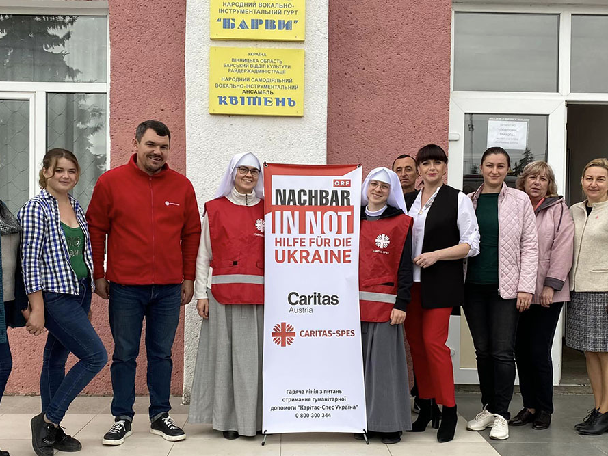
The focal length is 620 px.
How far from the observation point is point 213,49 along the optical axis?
4.61 metres

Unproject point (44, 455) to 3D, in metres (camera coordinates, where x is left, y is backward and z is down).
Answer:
(1.47, -3.52, 1.29)

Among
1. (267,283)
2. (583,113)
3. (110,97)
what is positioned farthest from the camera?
(583,113)

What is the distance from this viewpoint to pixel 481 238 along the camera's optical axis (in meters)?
4.07

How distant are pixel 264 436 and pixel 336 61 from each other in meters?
2.91

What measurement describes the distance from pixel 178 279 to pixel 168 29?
7.05 feet

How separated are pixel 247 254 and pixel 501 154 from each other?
174 centimetres

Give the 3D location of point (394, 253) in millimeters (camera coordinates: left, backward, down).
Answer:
(-557, -3836, 155)

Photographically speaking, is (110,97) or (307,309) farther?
(110,97)

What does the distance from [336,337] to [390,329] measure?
336mm

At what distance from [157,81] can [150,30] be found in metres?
0.40

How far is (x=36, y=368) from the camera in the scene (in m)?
4.94

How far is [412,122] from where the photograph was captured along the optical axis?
502 centimetres

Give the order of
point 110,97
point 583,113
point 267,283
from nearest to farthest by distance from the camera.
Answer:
point 267,283 → point 110,97 → point 583,113

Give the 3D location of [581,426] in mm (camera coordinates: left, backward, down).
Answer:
(-1852, -4217, 1323)

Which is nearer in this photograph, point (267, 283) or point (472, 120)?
point (267, 283)

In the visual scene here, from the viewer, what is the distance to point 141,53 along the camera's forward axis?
4.87 meters

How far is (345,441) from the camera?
387cm

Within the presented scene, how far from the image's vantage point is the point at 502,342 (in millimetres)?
4013

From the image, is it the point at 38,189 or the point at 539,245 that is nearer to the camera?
the point at 539,245

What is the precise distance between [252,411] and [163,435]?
0.59m

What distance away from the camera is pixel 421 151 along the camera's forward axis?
13.0ft

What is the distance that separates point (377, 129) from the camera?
502 centimetres
